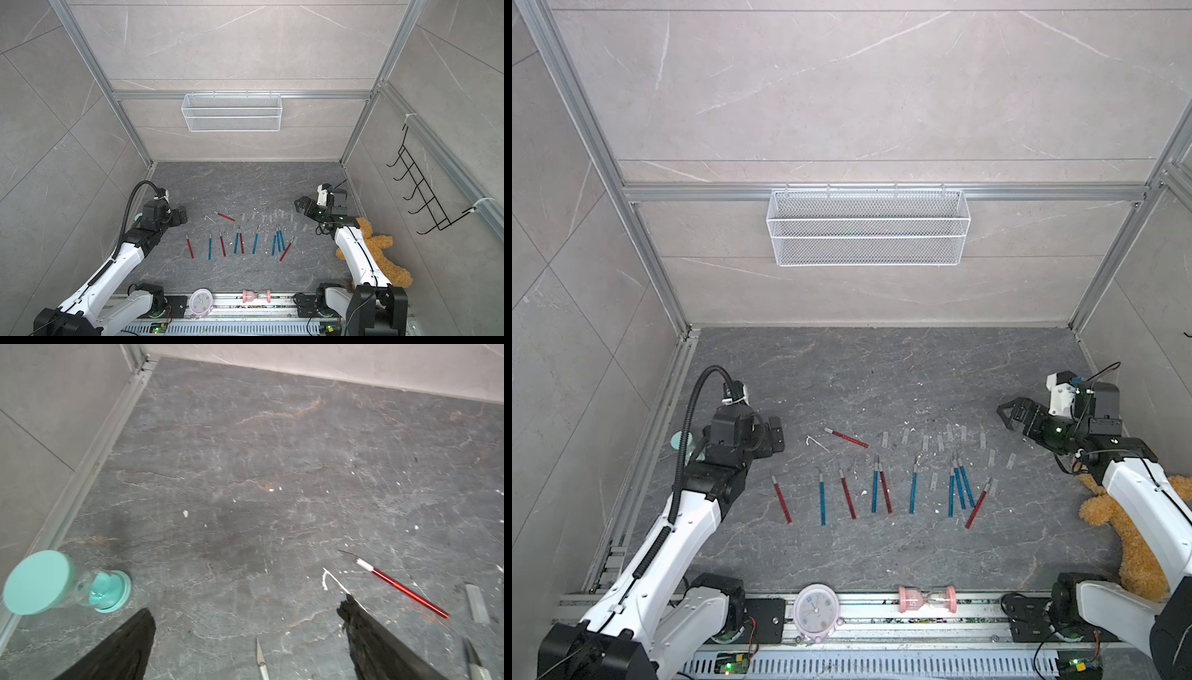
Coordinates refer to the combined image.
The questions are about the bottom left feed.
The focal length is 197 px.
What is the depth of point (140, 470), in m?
0.308
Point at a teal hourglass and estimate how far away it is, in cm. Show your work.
Location: (67, 584)
Edge pixels: (66, 555), (67, 607)
Size in the image = √((67 - 66)² + (607 - 555)²) = 52 px
Real size ≈ 4.0 cm
Distance from the camera = focal length × real size / size in the image = 197 × 4.0 / 52 = 15.2 cm
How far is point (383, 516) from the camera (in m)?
0.286
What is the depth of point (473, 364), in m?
0.382
